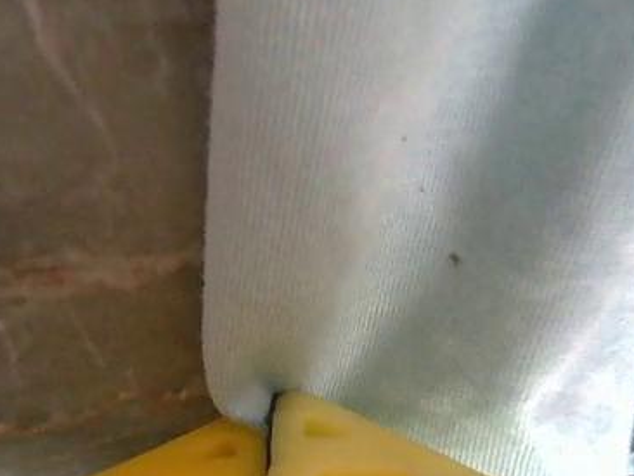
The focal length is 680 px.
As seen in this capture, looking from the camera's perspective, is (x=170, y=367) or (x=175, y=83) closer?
(x=175, y=83)

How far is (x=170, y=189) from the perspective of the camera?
0.066 m

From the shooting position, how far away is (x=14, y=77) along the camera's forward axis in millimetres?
52

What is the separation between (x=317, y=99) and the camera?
62mm

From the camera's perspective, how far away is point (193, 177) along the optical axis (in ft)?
0.215

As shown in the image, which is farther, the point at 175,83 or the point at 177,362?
the point at 177,362

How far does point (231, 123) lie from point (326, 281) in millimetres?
23

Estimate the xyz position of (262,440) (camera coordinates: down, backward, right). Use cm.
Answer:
(2.4, -8.2, -0.7)

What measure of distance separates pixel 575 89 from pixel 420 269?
0.026 m

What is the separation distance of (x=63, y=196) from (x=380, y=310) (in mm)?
40

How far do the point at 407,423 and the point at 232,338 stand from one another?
0.030 metres

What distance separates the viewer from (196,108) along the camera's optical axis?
0.060m

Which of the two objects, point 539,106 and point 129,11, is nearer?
point 129,11

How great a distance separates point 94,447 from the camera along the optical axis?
0.294 feet

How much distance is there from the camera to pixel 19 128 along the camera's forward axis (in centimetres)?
5.5

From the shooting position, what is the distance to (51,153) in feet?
0.189

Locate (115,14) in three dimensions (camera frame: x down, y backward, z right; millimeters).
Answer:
(-18, -51, -16)

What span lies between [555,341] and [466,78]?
4.0cm

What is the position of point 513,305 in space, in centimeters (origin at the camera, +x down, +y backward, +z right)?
(0.8, -8.7, 2.4)

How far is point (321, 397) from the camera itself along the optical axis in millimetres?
88

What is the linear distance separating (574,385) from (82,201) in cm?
7.3
